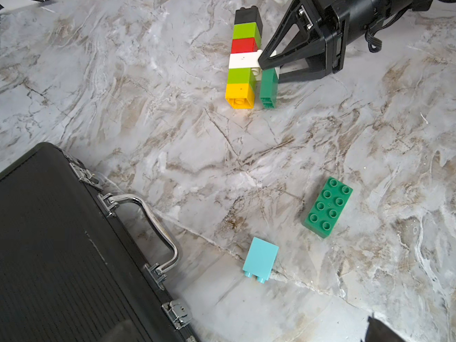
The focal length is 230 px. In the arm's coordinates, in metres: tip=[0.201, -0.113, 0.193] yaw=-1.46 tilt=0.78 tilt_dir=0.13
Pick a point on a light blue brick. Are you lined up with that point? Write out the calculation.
Light blue brick: pixel (261, 257)
Going straight down, the gripper lands at: (252, 298)
Gap right in the image ≈ 0.010 m
Gap up in the image ≈ 0.042 m
Image right, in the arm's axes = (cos(yaw), sin(yaw)) = (cos(-1.46), sin(-1.46)) = (0.111, -0.994)
Image up, in the arm's axes = (-sin(yaw), cos(yaw)) = (0.994, 0.111)
Move = gap right * image right + gap up * image up = 0.010 * (0.111, -0.994) + 0.042 * (0.994, 0.111) = (0.043, -0.005) m
Goal = tip + move = (0.201, -0.113) + (0.043, -0.005) = (0.244, -0.118) m
Length of the move = sqrt(0.043^2 + (-0.005)^2) = 0.043 m
Lined up (within 0.02 m)? 0.043 >= 0.02, so no
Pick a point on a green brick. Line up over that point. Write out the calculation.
Green brick: pixel (328, 207)
Going straight down, the gripper lands at: (252, 298)
Gap right in the image ≈ 0.091 m
Gap up in the image ≈ 0.097 m
Image right, in the arm's axes = (cos(yaw), sin(yaw)) = (cos(-1.46), sin(-1.46)) = (0.111, -0.994)
Image up, in the arm's axes = (-sin(yaw), cos(yaw)) = (0.994, 0.111)
Move = gap right * image right + gap up * image up = 0.091 * (0.111, -0.994) + 0.097 * (0.994, 0.111) = (0.107, -0.080) m
Goal = tip + move = (0.201, -0.113) + (0.107, -0.080) = (0.308, -0.193) m
Length of the move = sqrt(0.107^2 + (-0.080)^2) = 0.134 m
Lined up before moving (within 0.02 m)? 0.134 >= 0.02, so no
